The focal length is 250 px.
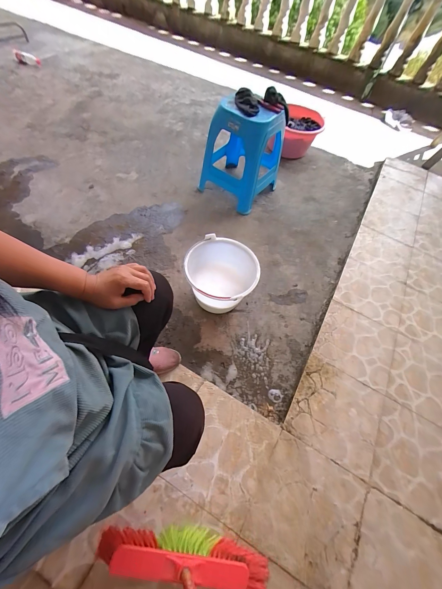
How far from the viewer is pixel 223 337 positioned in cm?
101.0

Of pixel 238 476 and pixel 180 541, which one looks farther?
pixel 238 476

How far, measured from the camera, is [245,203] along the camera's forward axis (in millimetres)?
1355

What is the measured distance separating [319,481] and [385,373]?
1.536ft

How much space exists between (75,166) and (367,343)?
1883 millimetres

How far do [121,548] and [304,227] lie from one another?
4.598ft

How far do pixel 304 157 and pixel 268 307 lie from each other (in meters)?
1.15

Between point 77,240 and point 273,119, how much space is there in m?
1.04

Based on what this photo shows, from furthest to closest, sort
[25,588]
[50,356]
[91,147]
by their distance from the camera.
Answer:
[91,147] > [25,588] > [50,356]

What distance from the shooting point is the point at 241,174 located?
5.341ft

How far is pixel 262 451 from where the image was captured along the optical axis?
2.524 ft

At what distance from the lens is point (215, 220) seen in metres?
1.30

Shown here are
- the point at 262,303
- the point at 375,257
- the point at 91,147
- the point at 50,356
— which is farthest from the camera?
the point at 91,147

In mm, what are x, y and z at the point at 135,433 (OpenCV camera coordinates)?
(-140, 228, 411)

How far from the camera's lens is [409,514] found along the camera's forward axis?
28.55 inches

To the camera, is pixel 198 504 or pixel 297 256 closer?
pixel 198 504

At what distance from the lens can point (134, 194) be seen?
4.580 ft

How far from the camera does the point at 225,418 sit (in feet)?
2.65

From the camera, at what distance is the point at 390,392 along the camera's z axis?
0.91 m

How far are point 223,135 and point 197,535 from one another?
1.95 m

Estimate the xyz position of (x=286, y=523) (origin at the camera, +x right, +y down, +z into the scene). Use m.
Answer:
(0.181, 0.629, 0.689)

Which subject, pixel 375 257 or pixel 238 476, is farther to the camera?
pixel 375 257

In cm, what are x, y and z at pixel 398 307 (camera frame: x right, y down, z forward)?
(78.1, 5.9, 110.3)
